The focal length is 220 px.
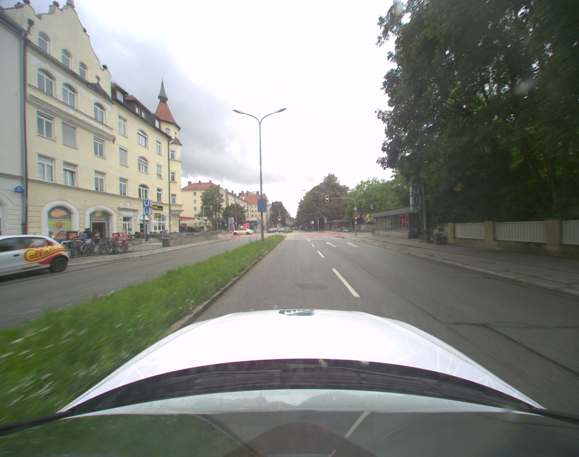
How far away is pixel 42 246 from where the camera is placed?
843 cm

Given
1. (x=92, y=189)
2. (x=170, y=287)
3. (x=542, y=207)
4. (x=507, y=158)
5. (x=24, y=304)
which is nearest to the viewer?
(x=170, y=287)

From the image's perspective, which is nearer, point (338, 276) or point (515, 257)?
point (338, 276)

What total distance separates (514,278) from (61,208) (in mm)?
28911

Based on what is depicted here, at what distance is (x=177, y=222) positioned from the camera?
35807 mm

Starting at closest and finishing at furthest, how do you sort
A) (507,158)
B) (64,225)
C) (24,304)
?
(24,304), (507,158), (64,225)

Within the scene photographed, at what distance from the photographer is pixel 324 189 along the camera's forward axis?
241 feet

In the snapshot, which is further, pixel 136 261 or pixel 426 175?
pixel 136 261

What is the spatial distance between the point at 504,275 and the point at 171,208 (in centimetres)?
3755

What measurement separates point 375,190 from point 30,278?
50.4 m

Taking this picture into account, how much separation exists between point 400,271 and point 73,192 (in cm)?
2645

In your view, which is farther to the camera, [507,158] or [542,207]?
[507,158]

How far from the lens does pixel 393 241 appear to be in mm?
19263

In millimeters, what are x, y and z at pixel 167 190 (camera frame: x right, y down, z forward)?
(-19367, -5552, 33356)

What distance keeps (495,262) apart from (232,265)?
31.8ft

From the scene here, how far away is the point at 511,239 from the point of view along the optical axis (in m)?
10.5

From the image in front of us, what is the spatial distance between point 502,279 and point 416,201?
1170 centimetres

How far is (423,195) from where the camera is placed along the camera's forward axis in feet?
54.7

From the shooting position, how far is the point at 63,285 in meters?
6.56

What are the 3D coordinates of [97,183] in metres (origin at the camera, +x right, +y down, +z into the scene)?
(-21.06, -4.66, 23.24)

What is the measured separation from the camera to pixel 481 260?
342 inches

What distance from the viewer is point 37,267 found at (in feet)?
26.9

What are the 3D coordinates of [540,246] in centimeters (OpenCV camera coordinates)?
(1045, 80, 916)
